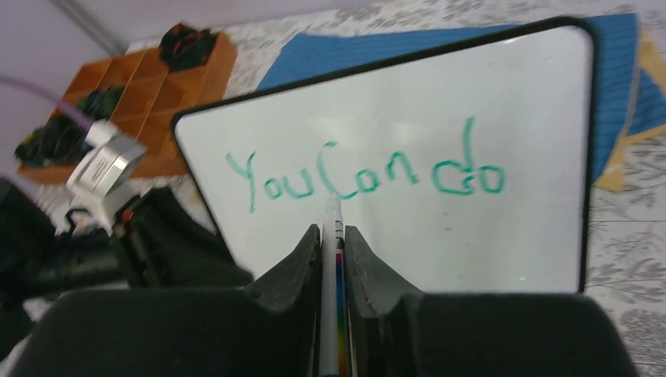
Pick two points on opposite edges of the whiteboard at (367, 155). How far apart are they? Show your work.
Physical span ≈ 29.6 cm
Edge pixels: (184, 155), (587, 155)
Span in pixels = 587 - 184 = 403 px
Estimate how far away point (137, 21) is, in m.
0.71
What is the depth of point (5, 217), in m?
0.25
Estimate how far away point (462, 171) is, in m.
0.23
